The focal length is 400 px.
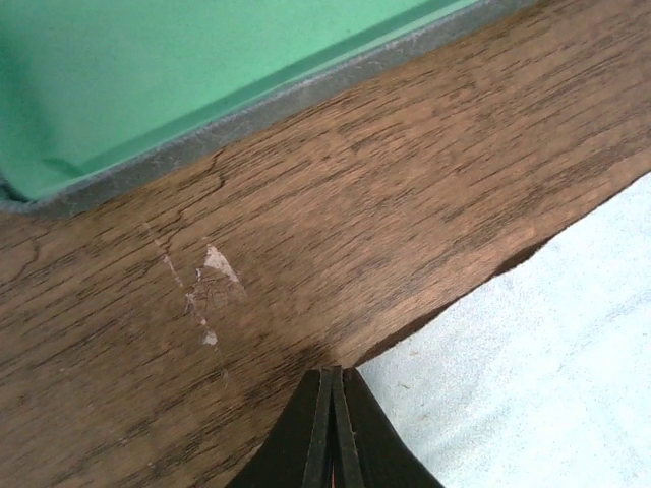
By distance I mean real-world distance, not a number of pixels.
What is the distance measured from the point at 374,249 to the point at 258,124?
4.1 cm

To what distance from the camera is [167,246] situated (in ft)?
0.31

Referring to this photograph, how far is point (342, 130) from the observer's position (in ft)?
0.33

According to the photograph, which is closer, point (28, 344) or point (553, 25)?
point (28, 344)

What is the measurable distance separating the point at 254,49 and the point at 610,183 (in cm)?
10.3

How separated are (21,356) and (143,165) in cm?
5.3

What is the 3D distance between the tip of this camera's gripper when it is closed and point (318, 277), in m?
0.03

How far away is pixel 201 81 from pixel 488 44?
0.252 feet

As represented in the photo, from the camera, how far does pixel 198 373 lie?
95 mm

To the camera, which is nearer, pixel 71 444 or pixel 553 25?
pixel 71 444

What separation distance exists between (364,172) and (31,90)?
3.11 inches

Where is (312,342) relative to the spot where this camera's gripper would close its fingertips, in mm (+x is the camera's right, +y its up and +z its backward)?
(-5, 11, -3)

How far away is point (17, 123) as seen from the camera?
86 mm

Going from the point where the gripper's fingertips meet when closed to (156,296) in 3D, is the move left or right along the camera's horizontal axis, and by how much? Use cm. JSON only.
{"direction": "left", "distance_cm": 4.2}

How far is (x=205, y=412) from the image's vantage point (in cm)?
9.4

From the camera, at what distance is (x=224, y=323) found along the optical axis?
96mm

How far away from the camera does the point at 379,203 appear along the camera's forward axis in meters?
0.10

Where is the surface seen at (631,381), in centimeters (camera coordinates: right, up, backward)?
(8.4, -3.7, -10.9)

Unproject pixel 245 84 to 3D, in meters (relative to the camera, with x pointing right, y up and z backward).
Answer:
(-0.021, 0.040, -0.097)

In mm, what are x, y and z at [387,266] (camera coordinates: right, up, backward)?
(15, -5, -102)

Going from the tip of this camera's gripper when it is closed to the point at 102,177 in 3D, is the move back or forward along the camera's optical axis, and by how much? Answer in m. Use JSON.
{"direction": "back", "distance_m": 0.018}

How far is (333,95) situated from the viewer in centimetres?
9.8

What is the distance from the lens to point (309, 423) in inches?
2.58
